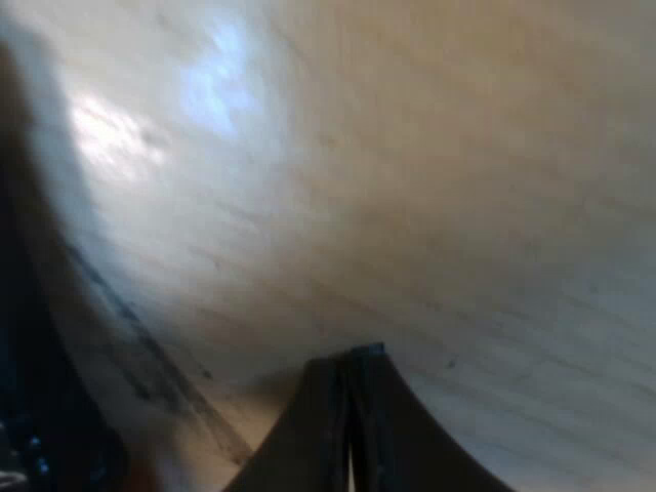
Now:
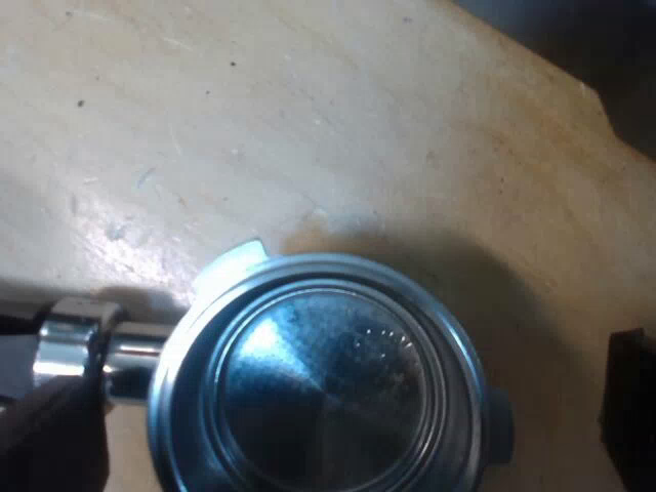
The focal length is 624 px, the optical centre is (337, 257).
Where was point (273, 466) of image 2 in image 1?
out of view
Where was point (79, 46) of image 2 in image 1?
out of view
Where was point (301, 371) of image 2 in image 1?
out of view
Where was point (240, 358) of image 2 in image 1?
out of view
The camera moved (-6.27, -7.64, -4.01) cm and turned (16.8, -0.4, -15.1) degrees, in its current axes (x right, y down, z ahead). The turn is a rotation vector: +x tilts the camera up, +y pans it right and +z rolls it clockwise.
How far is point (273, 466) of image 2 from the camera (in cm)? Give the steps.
Same point in image 1: out of view, so can't triangulate
Depth by eye: about 11.2 cm
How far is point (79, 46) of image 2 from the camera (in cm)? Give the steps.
Same point in image 1: out of view, so can't triangulate
Depth by eye: about 14.4 cm
